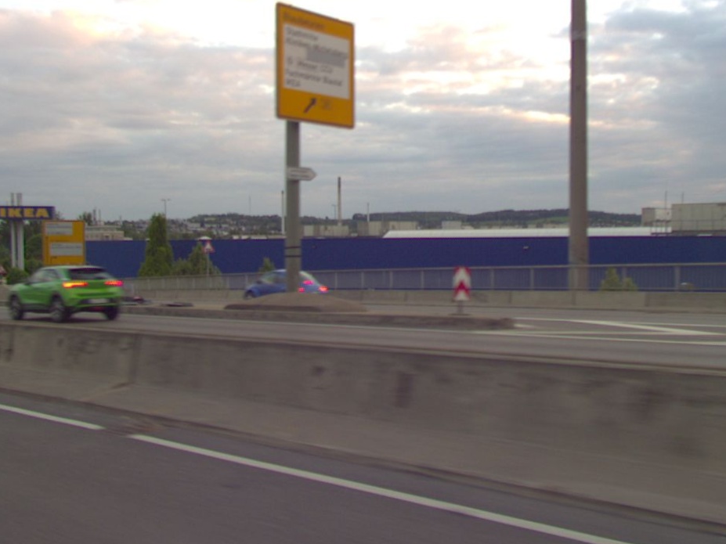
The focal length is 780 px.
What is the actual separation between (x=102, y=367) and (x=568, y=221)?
2421 centimetres

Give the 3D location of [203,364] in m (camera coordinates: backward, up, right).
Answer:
(-8.56, -0.98, -1.75)

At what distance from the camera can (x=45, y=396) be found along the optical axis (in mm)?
9901

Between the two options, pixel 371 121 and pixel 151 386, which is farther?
pixel 371 121

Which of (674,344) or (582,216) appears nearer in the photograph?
(674,344)

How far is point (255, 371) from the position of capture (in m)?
7.96

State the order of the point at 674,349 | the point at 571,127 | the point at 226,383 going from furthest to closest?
the point at 571,127
the point at 674,349
the point at 226,383

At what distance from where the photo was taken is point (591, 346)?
46.6 ft

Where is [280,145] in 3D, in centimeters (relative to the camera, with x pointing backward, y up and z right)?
(-2124, 334, -225)

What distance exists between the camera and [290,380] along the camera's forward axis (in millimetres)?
7596

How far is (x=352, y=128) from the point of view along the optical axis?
2271 centimetres

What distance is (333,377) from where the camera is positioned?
722 centimetres

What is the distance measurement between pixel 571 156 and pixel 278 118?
14.7 m

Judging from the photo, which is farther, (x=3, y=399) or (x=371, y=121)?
(x=371, y=121)

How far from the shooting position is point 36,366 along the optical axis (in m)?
11.0

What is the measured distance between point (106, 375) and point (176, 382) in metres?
1.51

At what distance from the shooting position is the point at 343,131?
22.5 m

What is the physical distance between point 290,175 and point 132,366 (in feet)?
40.6

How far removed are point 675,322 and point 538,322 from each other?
355cm

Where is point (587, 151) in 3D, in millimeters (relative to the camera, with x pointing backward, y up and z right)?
(-30949, 4657, 8917)

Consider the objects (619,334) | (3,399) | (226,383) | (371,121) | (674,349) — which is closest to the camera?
(226,383)

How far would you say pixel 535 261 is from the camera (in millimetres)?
63164

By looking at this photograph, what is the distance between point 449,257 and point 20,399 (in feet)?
197
